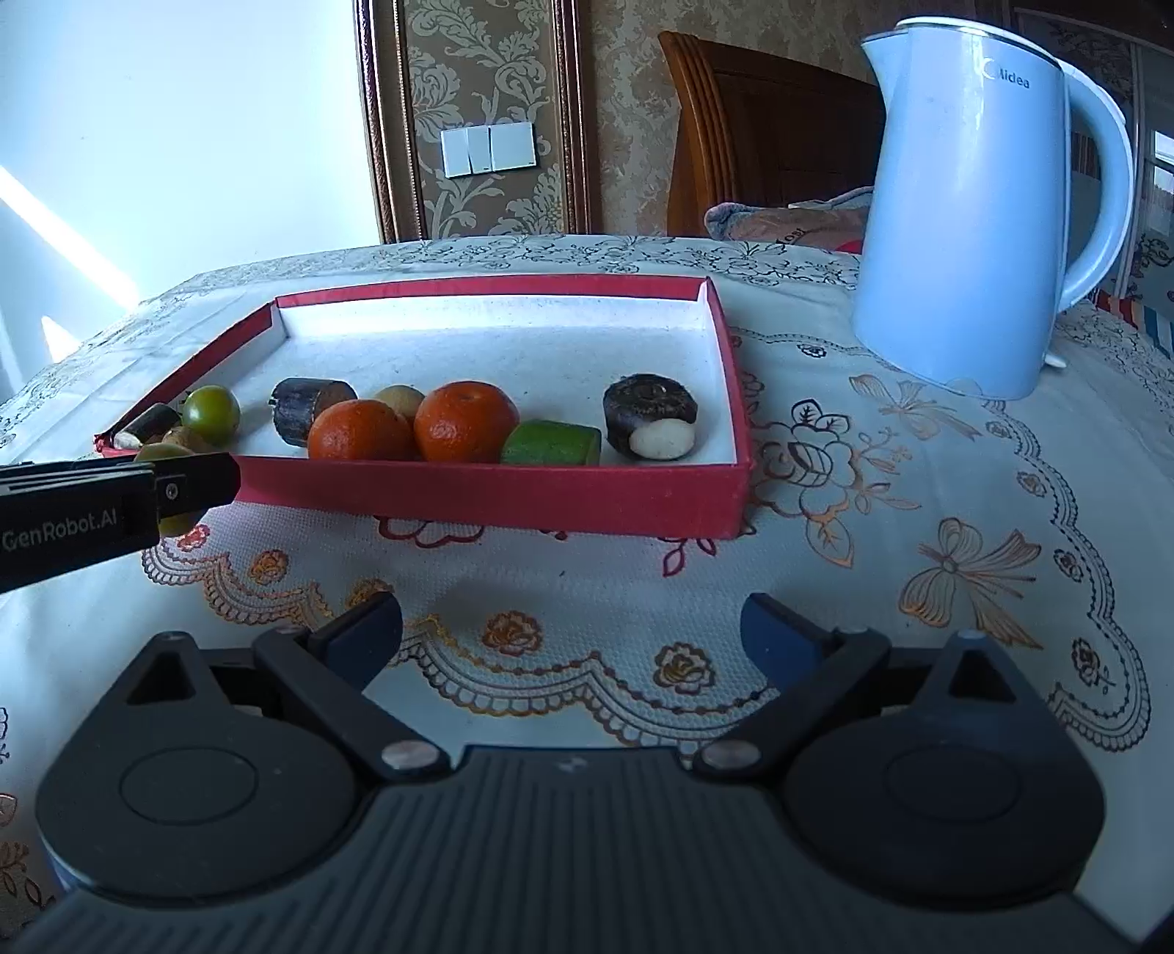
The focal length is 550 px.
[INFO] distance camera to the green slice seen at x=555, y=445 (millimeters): 184
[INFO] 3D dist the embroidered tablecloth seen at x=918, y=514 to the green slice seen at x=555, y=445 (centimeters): 14.6
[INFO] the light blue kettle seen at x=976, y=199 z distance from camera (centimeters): 21.5
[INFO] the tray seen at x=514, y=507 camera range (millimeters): 186
